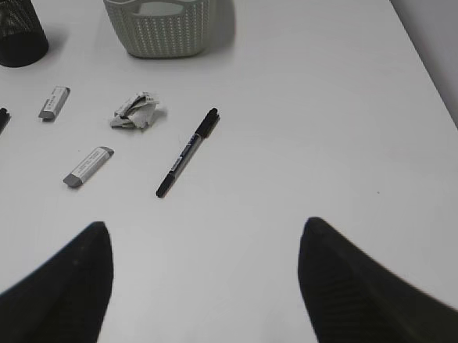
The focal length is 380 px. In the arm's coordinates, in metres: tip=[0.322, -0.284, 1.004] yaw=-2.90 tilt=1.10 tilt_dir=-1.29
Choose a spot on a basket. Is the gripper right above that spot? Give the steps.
Basket: pixel (159, 23)
Going straight down, the gripper lands: below the image
Error right in the image ~ -0.066 m
Error up in the image ~ 0.399 m
Image right, in the arm's axes = (cos(yaw), sin(yaw)) = (cos(-2.90), sin(-2.90)) = (-0.971, -0.239)
Image up, in the arm's axes = (-sin(yaw), cos(yaw)) = (0.239, -0.971)
Move = error right * image right + error up * image up = -0.066 * (-0.971, -0.239) + 0.399 * (0.239, -0.971) = (0.159, -0.372) m
New position = tip + move = (0.322, -0.284) + (0.159, -0.372) = (0.481, -0.656) m
Length of the move = sqrt(0.159**2 + (-0.372)**2) = 0.405 m
Lined up (within 0.02 m)? 0.405 >= 0.02, so no
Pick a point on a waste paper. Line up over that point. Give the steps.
Waste paper: pixel (135, 112)
Going straight down, the gripper lands: below the image
Error right in the image ~ -0.093 m
Error up in the image ~ 0.279 m
Image right, in the arm's axes = (cos(yaw), sin(yaw)) = (cos(-2.90), sin(-2.90)) = (-0.971, -0.239)
Image up, in the arm's axes = (-sin(yaw), cos(yaw)) = (0.239, -0.971)
Move = error right * image right + error up * image up = -0.093 * (-0.971, -0.239) + 0.279 * (0.239, -0.971) = (0.157, -0.249) m
New position = tip + move = (0.322, -0.284) + (0.157, -0.249) = (0.479, -0.533) m
Length of the move = sqrt(0.157**2 + (-0.249)**2) = 0.294 m
Lined up before moving (within 0.02 m)? 0.294 >= 0.02, so no
